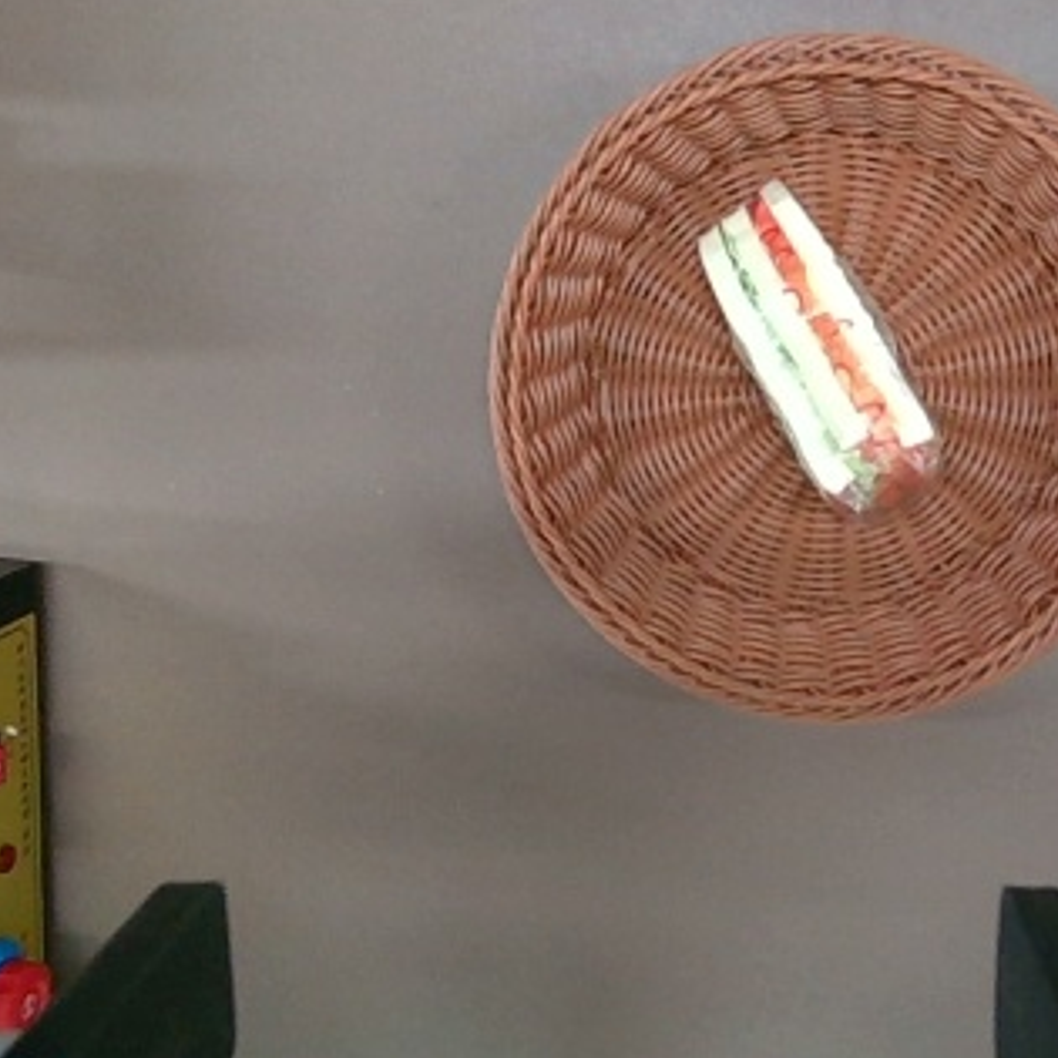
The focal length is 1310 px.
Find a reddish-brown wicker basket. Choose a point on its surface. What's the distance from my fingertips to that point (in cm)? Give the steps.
Where the fingertips would meet: pixel (624, 905), depth ≈ 16.3 cm
Reddish-brown wicker basket: pixel (975, 216), depth ≈ 57.6 cm
Forward = object depth − fingertip depth = 57.6 − 16.3 = 41.3 cm
Right of the fingertips ≈ 12.5 cm
Down from the fingertips ≈ -17.2 cm
Straight-line distance = √(forward² + right² + down²) = √(41.3² + 12.5² + (-17.2)²) = 46.5 cm
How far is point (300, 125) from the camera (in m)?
0.60
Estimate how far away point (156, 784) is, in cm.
66.8
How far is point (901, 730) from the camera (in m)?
0.64
